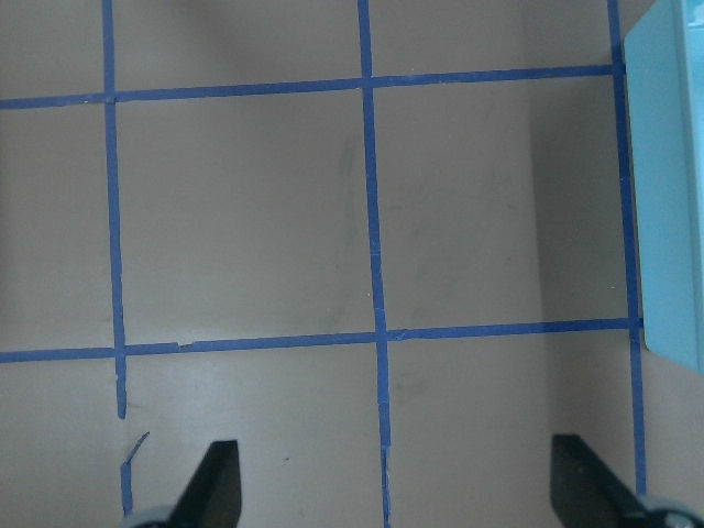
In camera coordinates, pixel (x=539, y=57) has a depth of 48.6 centimetres.
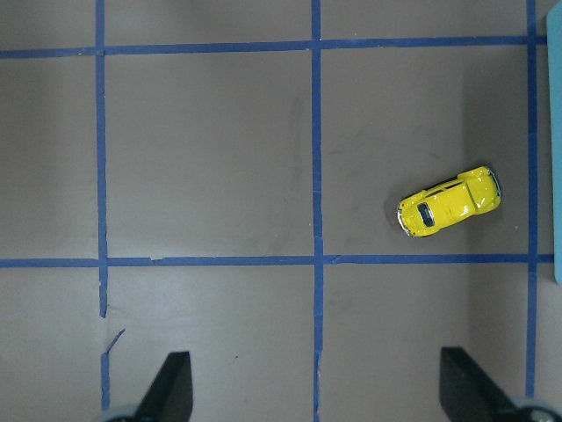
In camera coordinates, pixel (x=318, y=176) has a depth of 46.2 centimetres.
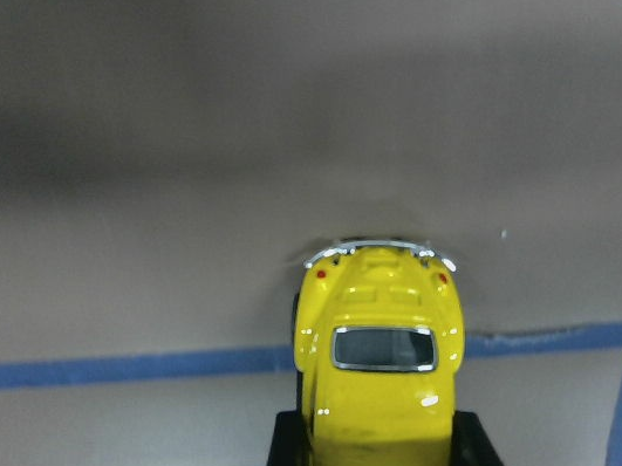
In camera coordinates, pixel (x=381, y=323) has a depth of 13.8 centimetres.
